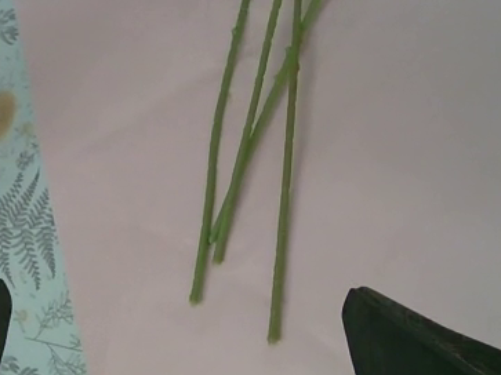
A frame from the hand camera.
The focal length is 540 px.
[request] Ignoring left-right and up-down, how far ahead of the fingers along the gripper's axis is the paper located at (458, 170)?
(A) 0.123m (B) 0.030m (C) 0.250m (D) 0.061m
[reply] (A) 0.123m
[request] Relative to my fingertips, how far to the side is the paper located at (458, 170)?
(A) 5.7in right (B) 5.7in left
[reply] (A) 5.7in right
